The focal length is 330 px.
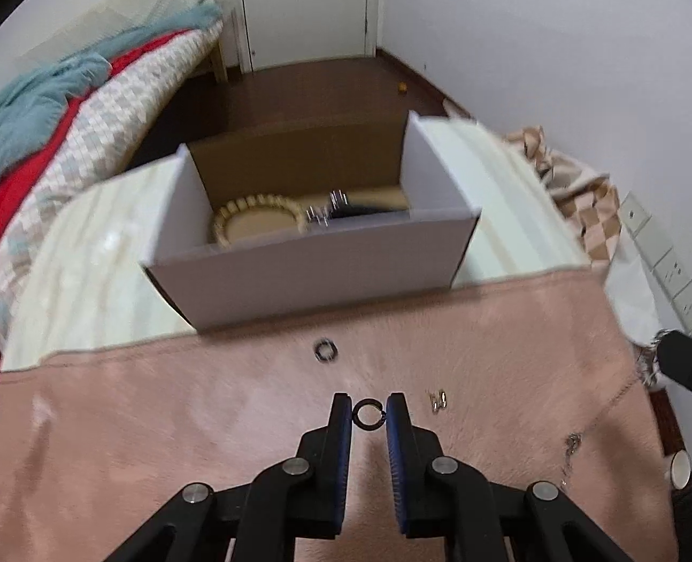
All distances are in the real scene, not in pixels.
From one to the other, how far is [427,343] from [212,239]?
180mm

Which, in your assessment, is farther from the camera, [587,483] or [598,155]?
[598,155]

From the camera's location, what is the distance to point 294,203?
0.840ft

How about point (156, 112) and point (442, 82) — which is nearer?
point (156, 112)

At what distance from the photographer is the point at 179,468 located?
147 mm

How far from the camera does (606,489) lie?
123 millimetres

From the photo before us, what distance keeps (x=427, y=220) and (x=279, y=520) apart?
14.3 cm

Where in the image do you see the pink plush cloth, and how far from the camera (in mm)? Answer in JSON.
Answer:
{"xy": [204, 435], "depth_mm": 159}

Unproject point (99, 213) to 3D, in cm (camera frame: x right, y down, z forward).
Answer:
(-27.7, -8.4, 28.7)

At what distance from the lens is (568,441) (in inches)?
5.79

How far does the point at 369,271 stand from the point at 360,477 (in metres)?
0.112

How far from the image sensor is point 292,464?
73mm

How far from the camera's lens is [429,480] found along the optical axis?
0.068 meters

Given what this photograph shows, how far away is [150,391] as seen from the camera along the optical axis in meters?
0.174

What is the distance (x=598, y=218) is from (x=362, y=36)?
2.039 metres

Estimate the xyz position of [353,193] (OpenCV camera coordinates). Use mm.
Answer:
(6, -75, 272)

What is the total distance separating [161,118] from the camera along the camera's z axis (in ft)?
4.793

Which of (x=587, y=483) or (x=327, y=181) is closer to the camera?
(x=587, y=483)

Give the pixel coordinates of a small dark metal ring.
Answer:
(368, 415)

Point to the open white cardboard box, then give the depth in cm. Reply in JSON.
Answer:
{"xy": [310, 280], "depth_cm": 18.1}
